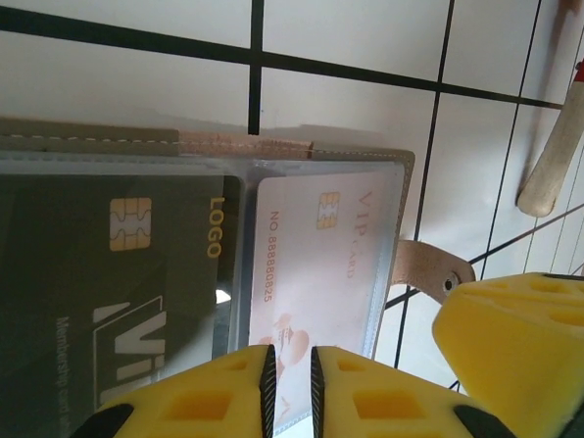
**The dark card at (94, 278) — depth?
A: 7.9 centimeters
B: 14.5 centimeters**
A

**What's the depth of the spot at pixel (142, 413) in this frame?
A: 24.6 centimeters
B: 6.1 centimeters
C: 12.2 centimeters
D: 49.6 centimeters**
B

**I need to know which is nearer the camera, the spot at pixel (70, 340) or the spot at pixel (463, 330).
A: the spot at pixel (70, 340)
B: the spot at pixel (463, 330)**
A

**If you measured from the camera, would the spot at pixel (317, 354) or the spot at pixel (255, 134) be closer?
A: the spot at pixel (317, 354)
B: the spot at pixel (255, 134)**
A

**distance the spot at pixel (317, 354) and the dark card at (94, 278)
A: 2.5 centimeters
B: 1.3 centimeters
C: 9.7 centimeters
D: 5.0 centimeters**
D

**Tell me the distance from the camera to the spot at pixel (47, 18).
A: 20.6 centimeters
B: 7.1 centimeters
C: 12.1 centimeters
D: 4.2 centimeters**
B

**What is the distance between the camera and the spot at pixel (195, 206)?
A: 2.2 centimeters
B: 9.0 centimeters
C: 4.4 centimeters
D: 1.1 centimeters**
B

